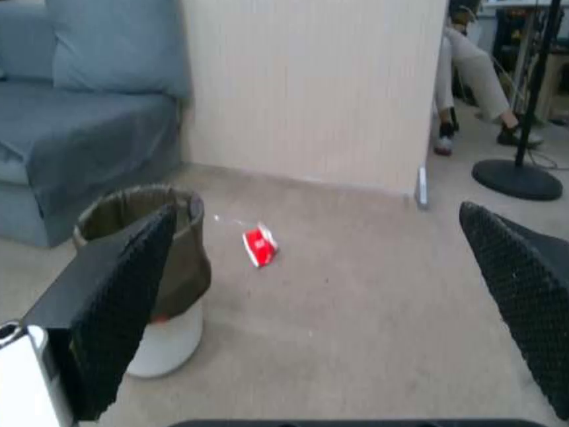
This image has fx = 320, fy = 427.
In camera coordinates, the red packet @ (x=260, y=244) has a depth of 108.2 centimeters.
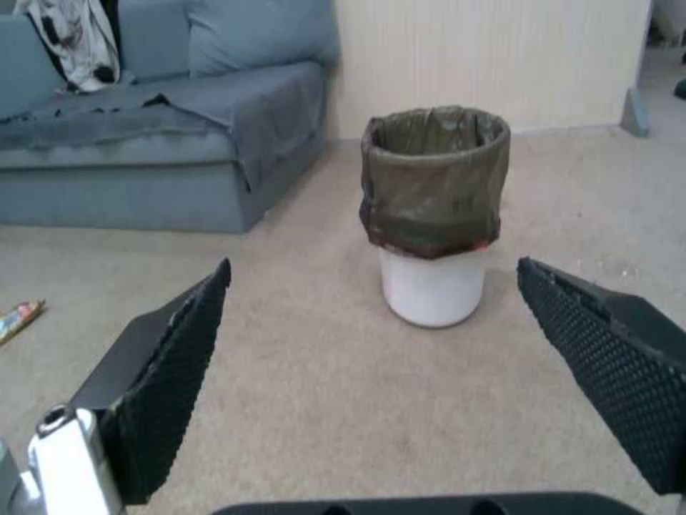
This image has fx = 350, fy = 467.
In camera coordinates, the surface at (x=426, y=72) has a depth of 147.2 centimeters.
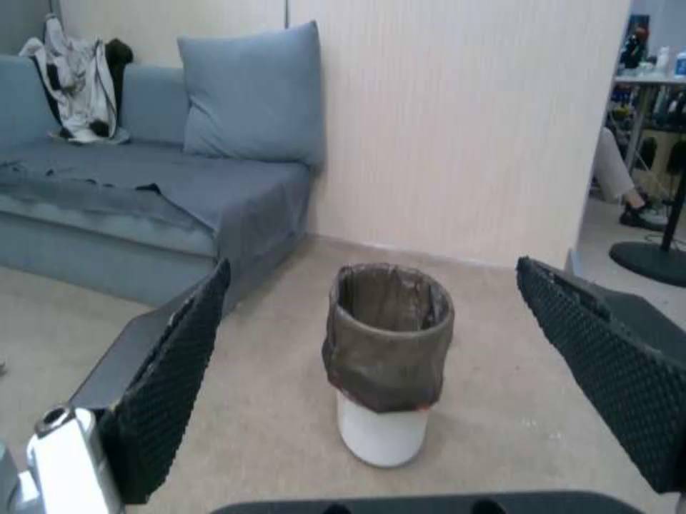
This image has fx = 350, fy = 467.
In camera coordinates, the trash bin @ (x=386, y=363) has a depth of 63.2 centimeters.
